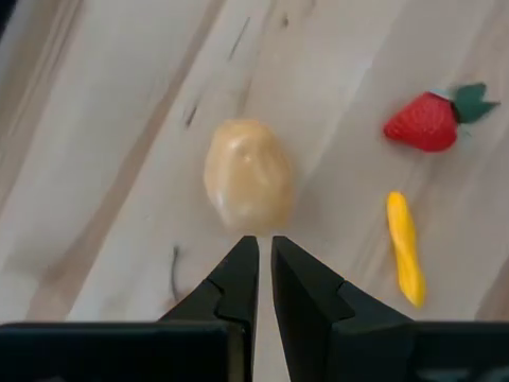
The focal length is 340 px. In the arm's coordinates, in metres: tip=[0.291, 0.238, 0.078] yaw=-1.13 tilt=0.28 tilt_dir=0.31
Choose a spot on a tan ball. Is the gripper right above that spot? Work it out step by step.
Tan ball: at (249, 190)
Going straight down, the gripper lands at: (252, 216)
Offset right in the picture ≈ -0.002 m
Offset up in the picture ≈ 0.015 m
Picture right, in the arm's axes = (cos(yaw), sin(yaw)) = (cos(-1.13), sin(-1.13)) = (0.427, -0.904)
Picture up, in the arm's axes = (-sin(yaw), cos(yaw)) = (0.904, 0.427)
Move = offset right × picture right + offset up × picture up = -0.002 × (0.427, -0.904) + 0.015 × (0.904, 0.427) = (0.013, 0.008) m
New position = tip + move = (0.291, 0.238) + (0.013, 0.008) = (0.304, 0.246) m
Length of the move = √(0.013² + 0.008²) = 0.015 m
Lined up (within 0.02 m)? 0.015 < 0.02, so yes
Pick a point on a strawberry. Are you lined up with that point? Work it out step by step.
Strawberry: at (423, 120)
Going straight down, the gripper lands at: (252, 216)
Offset right in the picture ≈ 0.088 m
Offset up in the picture ≈ 0.051 m
Picture right, in the arm's axes = (cos(yaw), sin(yaw)) = (cos(-1.13), sin(-1.13)) = (0.427, -0.904)
Picture up, in the arm's axes = (-sin(yaw), cos(yaw)) = (0.904, 0.427)
Move = offset right × picture right + offset up × picture up = 0.088 × (0.427, -0.904) + 0.051 × (0.904, 0.427) = (0.084, -0.058) m
New position = tip + move = (0.291, 0.238) + (0.084, -0.058) = (0.375, 0.180) m
Length of the move = √(0.084² + (-0.058)²) = 0.102 m
Lined up (within 0.02 m)? 0.102 ≥ 0.02, so no
